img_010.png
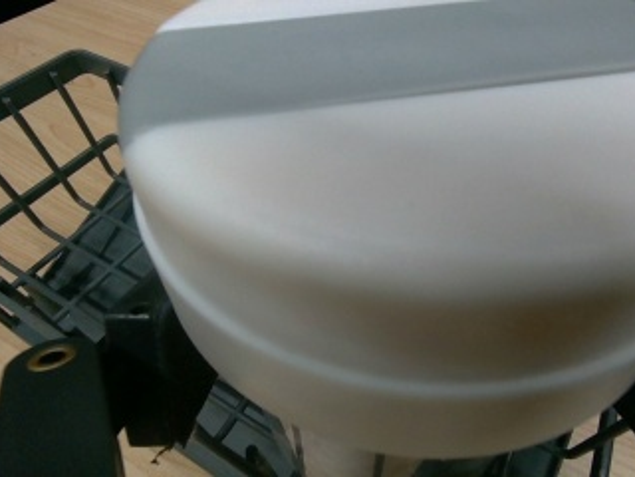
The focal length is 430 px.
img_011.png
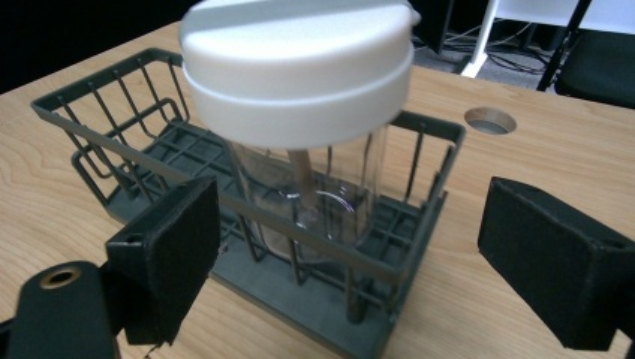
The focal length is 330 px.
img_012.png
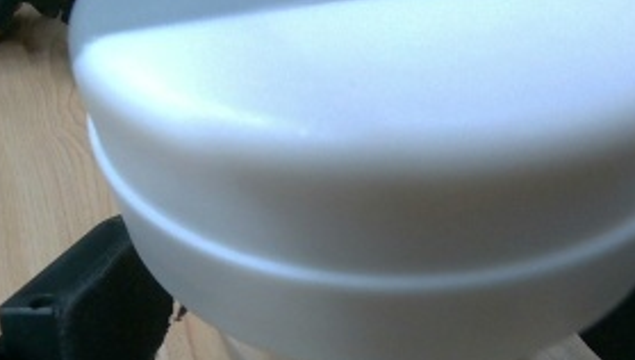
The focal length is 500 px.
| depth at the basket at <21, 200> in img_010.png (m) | 0.19 |
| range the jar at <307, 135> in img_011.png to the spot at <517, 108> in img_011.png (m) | 0.33 |
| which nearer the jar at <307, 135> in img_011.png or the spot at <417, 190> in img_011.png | jar at <307, 135> in img_011.png |
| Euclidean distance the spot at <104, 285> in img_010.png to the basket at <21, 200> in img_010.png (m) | 0.05 |
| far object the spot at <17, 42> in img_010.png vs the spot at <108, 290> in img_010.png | spot at <17, 42> in img_010.png |
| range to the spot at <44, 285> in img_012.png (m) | 0.06 |
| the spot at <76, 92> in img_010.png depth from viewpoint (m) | 0.35 |
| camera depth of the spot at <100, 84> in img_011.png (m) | 0.22 |
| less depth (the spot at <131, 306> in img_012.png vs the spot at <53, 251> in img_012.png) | spot at <131, 306> in img_012.png |
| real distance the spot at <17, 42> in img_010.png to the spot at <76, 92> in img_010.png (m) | 0.12 |
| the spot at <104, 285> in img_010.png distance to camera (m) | 0.20 |
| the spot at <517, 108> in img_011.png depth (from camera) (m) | 0.34 |
